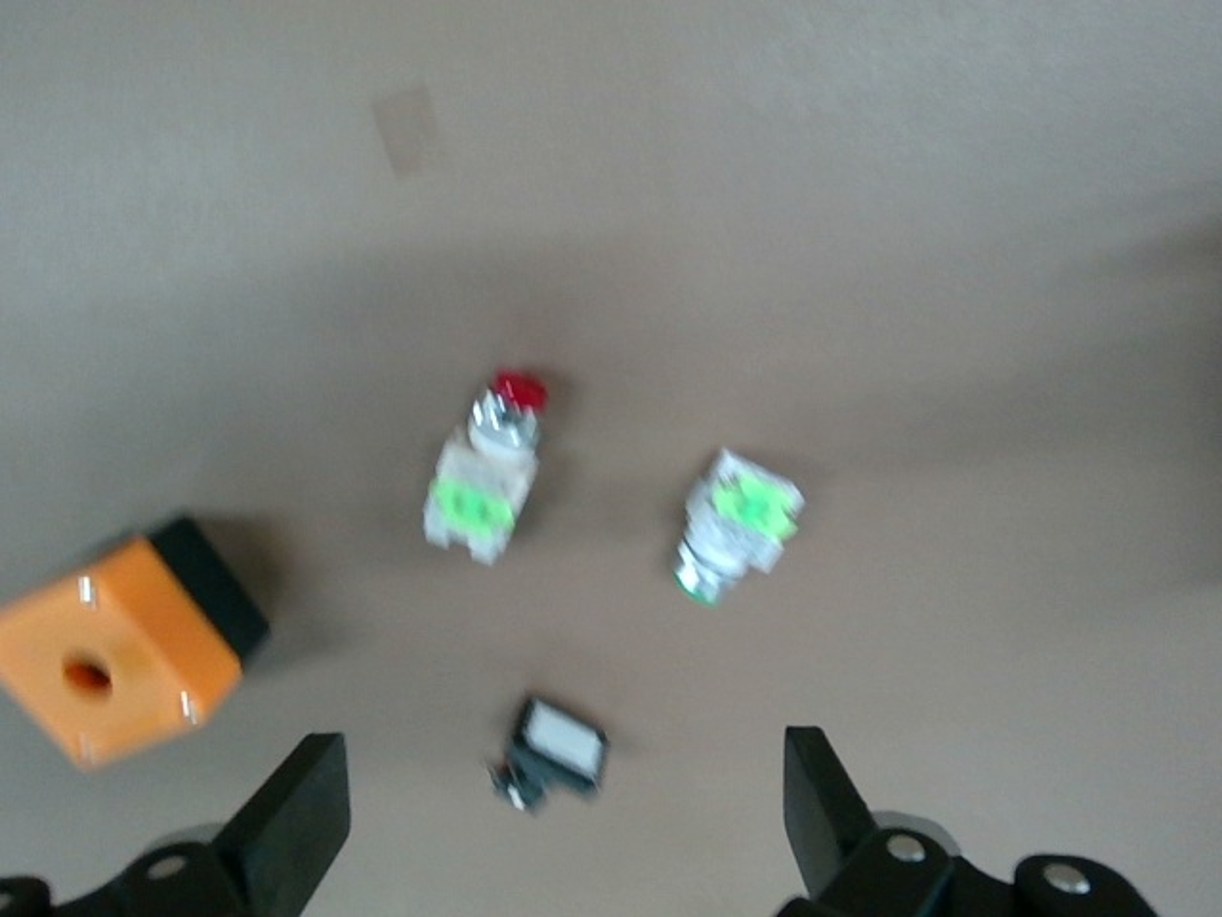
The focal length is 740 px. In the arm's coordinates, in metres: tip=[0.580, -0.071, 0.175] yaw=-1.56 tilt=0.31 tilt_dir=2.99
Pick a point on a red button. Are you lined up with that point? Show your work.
Red button: at (487, 480)
Spot straight below the gripper: (613, 447)
Error right in the image ≈ -0.052 m
Error up in the image ≈ -0.004 m
Image right, in the arm's axes = (cos(yaw), sin(yaw)) = (cos(-1.56), sin(-1.56)) = (0.011, -1.000)
Image up, in the arm's axes = (-sin(yaw), cos(yaw)) = (1.000, 0.011)
Move = error right * image right + error up * image up = -0.052 * (0.011, -1.000) + (-0.004) * (1.000, 0.011) = (-0.005, 0.052) m
Goal = tip + move = (0.580, -0.071) + (-0.005, 0.052) = (0.575, -0.019) m
Distance to move = sqrt((-0.005)^2 + 0.052^2) = 0.052 m
Lined up (within 0.02 m)? 0.052 >= 0.02, so no
